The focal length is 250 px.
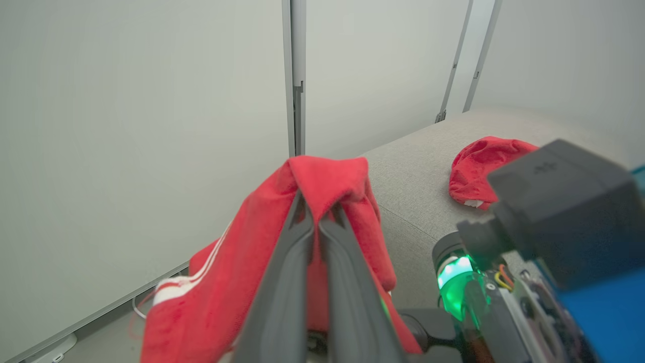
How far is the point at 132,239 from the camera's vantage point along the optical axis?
1.828 ft

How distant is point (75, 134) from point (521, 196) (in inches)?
24.05

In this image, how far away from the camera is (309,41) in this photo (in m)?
0.689

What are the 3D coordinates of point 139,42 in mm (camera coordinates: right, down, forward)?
(-332, -239, 432)

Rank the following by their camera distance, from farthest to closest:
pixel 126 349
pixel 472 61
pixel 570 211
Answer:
pixel 472 61, pixel 126 349, pixel 570 211

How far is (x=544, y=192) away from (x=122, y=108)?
59.9cm

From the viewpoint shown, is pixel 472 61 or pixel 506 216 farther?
pixel 472 61

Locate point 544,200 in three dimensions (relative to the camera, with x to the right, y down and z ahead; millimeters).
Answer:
(62, 7, 67)

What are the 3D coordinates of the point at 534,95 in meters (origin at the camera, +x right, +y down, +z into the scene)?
(1.000, -0.372, 1.125)

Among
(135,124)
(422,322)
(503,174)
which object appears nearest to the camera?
(503,174)

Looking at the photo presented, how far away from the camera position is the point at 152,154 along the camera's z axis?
0.520 m

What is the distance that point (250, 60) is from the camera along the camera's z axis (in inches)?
23.45

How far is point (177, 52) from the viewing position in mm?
482

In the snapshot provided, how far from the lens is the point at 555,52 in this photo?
3.327 ft

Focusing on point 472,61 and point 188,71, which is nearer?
point 188,71

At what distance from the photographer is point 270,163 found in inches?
30.11

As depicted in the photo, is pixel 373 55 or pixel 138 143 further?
pixel 373 55

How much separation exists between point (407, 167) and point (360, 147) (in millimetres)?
525

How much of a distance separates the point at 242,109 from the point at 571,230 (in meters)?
0.655

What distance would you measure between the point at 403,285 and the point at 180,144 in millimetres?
558

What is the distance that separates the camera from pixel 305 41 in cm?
68.0

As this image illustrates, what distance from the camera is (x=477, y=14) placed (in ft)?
3.883

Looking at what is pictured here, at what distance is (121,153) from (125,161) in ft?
0.065
